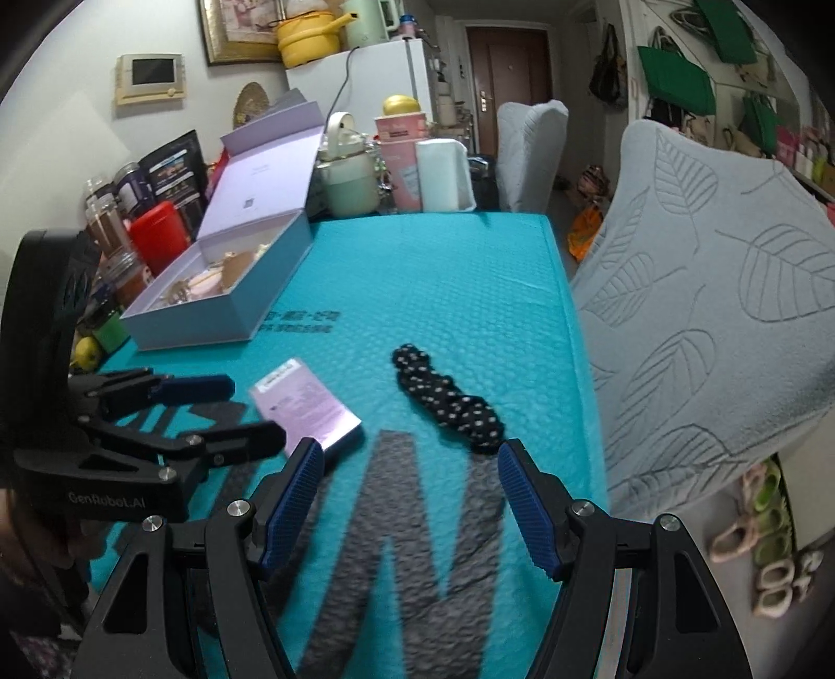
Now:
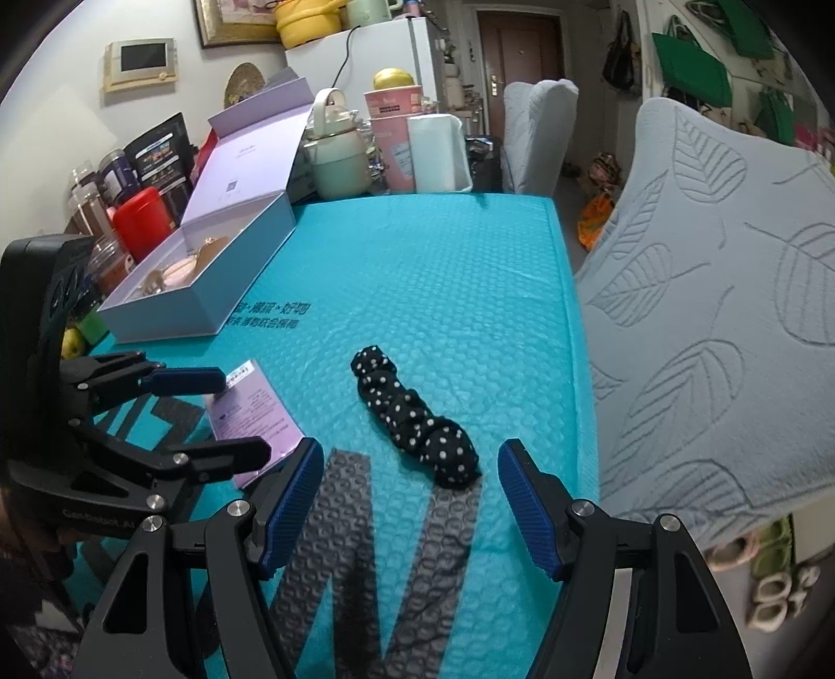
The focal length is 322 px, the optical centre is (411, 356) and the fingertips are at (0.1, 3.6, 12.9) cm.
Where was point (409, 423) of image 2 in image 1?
[448, 401]
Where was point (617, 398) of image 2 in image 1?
[611, 387]
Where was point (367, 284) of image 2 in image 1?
[392, 294]
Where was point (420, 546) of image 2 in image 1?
[464, 501]
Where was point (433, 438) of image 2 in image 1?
[470, 411]
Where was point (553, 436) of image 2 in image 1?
[562, 409]
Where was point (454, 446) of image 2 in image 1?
[487, 416]
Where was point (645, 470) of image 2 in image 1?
[640, 442]
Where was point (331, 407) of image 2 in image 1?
[374, 395]
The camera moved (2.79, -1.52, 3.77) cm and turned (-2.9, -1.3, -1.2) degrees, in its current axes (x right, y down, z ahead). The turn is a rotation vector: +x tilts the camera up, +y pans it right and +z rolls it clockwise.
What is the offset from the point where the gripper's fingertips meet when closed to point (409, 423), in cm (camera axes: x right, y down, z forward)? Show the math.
Same point in image 1: (448, 401)
Lens distortion: small
Corrected for the turn = (448, 401) rotated by (2.9, 1.3, 1.2) degrees = (454, 385)
Parallax in x = 454 - 409 = 45 px
Pixels from centre = 454 - 411 = 43 px
Depth = (focal length * move right - pixels from centre * move ahead) / parallax = (322 * 2.79 - 43 * 3.77) / 45 = (898.38 - 162.11) / 45 = 736.27 / 45 = 16.4 cm
Right of the camera = (x - centre x) * depth / focal length = (409 - 411) * 16.4 / 322 = -0.1 cm
Down from the camera = (y - centre y) * depth / focal length = (423 - 356) * 16.4 / 322 = 3.4 cm
From the fingertips = (right, down, depth) - fingertips = (-0.1, 3.4, 16.4) - (0.1, 3.6, 12.9) = (-0.2, -0.2, 3.5) cm
Would the fingertips close on that exact spot? no
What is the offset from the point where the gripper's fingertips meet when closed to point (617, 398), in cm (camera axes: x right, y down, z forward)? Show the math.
Same point in image 1: (611, 387)
Lens distortion: large, but it mostly cancels out here
Corrected for the turn = (611, 387) rotated by (2.9, 1.3, 1.2) degrees = (620, 375)
Parallax in y = 375 - 398 = -23 px
Pixels from centre = 375 - 356 = 19 px
Depth = (focal length * move down - pixels from centre * move ahead) / parallax = (322 * (-1.52) - 19 * 3.77) / (-23) = (-489.44 - 71.63) / (-23) = -561.07 / (-23) = 24.4 cm
Right of the camera ≈ 18.5 cm
Down from the camera ≈ 3.8 cm
From the fingertips = (right, down, depth) - fingertips = (18.5, 3.8, 24.4) - (0.1, 3.6, 12.9) = (18.4, 0.2, 11.5) cm
Would the fingertips close on that exact spot? no
